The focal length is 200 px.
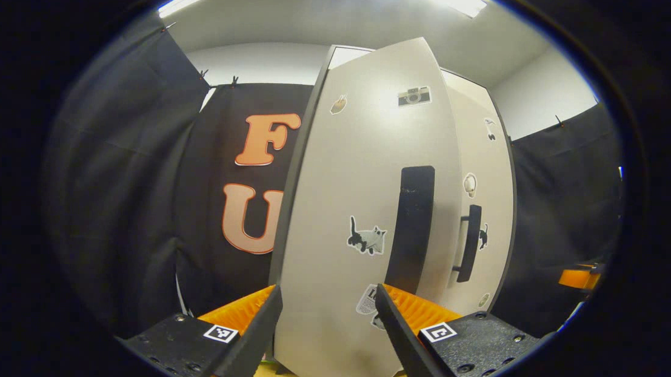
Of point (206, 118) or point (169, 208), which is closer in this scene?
point (169, 208)

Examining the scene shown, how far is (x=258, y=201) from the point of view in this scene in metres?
0.810

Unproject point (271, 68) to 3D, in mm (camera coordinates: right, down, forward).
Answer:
(-396, -876, 959)

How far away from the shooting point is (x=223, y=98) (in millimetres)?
848

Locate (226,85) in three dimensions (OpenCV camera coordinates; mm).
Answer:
(-643, -707, 866)

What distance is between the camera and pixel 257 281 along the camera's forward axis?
769 millimetres

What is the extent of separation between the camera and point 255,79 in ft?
3.026

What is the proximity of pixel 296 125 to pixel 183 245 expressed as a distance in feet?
2.834

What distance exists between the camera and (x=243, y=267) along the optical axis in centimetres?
77.2

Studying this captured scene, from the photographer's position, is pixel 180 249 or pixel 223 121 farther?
pixel 223 121

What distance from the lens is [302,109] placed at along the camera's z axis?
868mm

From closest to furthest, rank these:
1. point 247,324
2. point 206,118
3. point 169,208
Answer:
point 247,324 → point 169,208 → point 206,118

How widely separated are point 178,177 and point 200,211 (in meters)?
0.223

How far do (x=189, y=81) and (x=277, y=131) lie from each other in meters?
0.594

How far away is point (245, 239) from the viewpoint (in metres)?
0.789

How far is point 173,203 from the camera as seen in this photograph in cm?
66.6

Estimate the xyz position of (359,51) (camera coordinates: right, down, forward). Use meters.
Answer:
(0.077, -0.476, 0.445)

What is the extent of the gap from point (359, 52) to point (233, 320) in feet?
2.208

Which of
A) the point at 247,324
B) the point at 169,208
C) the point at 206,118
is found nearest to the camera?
the point at 247,324

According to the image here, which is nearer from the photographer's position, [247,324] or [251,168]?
[247,324]

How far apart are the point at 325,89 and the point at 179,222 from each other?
889mm

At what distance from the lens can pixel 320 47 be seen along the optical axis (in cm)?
114.0

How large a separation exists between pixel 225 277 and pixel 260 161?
0.675m
